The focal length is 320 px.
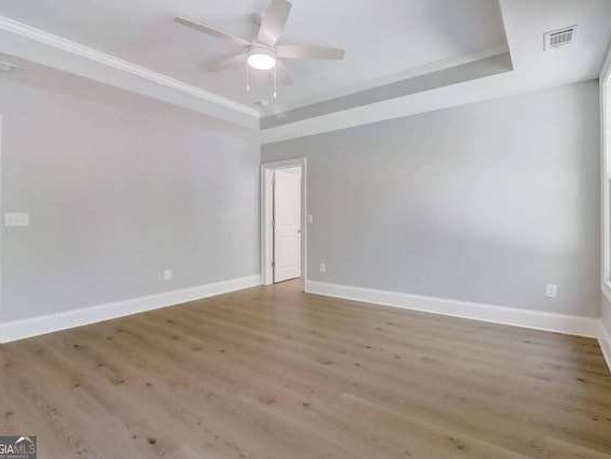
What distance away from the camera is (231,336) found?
3.09 m

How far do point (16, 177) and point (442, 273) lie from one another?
14.7ft

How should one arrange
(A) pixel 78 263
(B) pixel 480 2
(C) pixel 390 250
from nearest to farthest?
(B) pixel 480 2
(A) pixel 78 263
(C) pixel 390 250

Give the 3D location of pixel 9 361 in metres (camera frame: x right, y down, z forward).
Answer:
(-2.31, 1.03, 2.55)

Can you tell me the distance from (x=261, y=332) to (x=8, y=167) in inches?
110

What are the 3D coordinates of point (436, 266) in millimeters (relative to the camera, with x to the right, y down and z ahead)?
(1558, 434, 3795)

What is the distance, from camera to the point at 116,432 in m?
1.71

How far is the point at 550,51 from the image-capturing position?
243cm

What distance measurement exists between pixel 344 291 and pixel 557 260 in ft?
8.10

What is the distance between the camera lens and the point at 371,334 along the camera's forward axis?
10.3 feet

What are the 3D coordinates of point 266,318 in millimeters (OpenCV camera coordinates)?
(-434, 1008, 3650)

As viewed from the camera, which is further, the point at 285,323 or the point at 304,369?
the point at 285,323

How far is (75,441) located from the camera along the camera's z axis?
5.39 ft

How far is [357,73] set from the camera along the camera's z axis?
3.39 meters

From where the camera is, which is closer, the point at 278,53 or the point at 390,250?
the point at 278,53

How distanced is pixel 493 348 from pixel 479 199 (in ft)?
5.21

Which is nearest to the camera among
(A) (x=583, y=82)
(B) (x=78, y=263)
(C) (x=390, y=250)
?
(A) (x=583, y=82)

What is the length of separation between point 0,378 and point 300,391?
2.09 metres

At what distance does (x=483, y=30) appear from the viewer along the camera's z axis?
8.52ft

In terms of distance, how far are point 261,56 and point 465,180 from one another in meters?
2.54

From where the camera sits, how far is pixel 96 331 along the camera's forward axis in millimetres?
3255

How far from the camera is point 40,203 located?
126 inches

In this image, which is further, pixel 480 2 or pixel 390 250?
pixel 390 250
